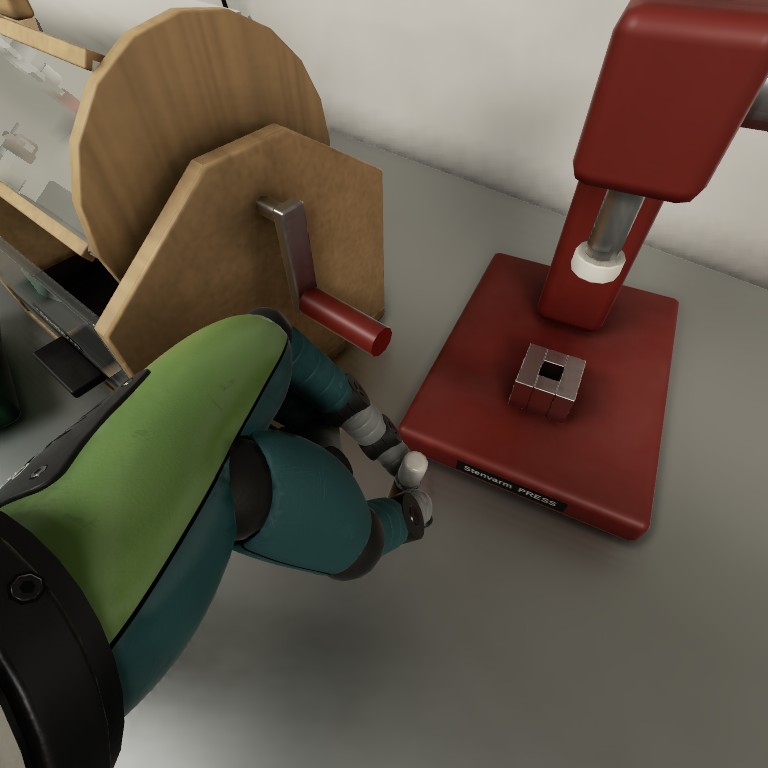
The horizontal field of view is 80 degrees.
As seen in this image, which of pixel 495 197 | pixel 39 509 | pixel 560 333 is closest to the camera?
pixel 39 509

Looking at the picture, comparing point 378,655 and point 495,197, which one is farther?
point 495,197

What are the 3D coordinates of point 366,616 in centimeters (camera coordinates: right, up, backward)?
(-1.0, -12.9, -25.3)

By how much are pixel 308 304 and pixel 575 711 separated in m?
0.251

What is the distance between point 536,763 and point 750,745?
0.336 ft

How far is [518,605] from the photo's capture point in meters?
0.256

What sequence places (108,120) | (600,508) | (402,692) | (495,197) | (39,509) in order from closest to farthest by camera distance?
(39,509) < (108,120) < (402,692) < (600,508) < (495,197)

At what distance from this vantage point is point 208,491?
0.084 meters

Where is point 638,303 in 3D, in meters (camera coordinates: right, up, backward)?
(0.208, 0.066, -0.374)

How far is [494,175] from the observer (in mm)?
542

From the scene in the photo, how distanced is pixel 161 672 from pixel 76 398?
1.126ft

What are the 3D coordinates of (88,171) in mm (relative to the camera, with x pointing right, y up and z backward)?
(-124, 89, -193)

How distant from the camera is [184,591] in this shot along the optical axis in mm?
74

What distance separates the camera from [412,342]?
38.4 centimetres

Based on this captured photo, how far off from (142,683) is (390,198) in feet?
1.734

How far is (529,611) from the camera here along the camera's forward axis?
254 mm

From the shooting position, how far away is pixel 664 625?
249mm

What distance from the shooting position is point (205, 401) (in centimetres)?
9.6

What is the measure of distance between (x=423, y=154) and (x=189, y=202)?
1.496ft

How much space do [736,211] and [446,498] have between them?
377 millimetres

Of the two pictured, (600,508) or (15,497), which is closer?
(15,497)

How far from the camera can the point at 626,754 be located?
0.215 meters

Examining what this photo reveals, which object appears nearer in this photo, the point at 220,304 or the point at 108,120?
the point at 108,120
